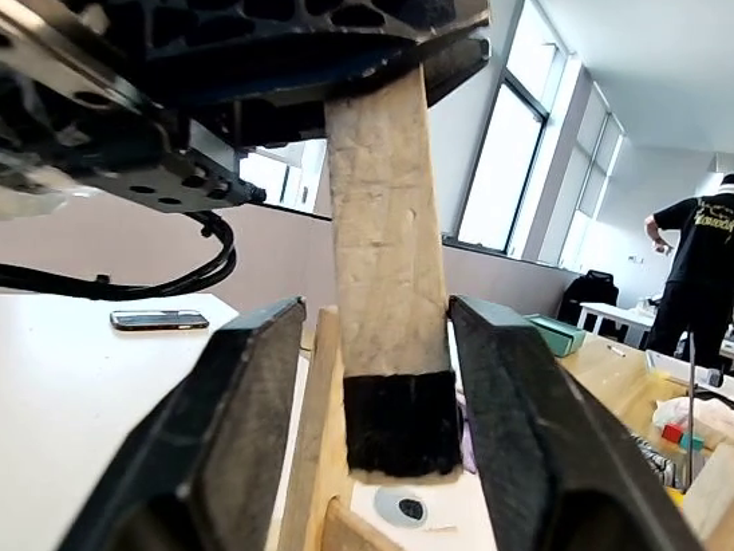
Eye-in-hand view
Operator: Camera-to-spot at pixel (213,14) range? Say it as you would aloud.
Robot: ten centimetres
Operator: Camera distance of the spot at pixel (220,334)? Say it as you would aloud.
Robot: eight centimetres
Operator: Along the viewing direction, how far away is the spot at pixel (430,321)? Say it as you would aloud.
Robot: ten centimetres
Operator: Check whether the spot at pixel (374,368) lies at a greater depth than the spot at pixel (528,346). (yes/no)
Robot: yes
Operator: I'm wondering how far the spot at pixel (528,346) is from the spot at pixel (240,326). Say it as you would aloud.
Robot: five centimetres
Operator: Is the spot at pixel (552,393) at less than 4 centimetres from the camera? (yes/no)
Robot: no
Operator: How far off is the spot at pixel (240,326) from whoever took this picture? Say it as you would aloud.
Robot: eight centimetres
